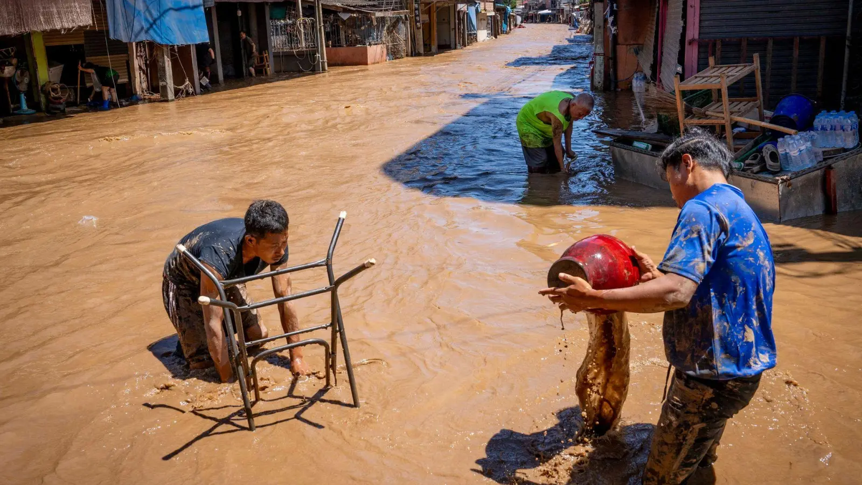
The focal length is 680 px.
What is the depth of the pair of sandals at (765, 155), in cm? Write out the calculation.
Opposite edges: (743, 167), (781, 167)
Physical size ≈ 38.3 cm
Apparent size = 781 - 743 = 38 px
Depth = focal length * physical size / apparent size = 680 * 38.3 / 38 = 685.4 cm
